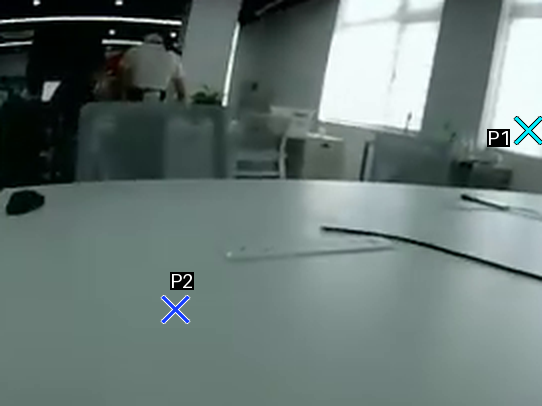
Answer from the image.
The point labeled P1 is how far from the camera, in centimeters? 252 cm
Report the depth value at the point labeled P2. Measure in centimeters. 43 cm
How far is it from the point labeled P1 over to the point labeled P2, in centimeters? 287 cm
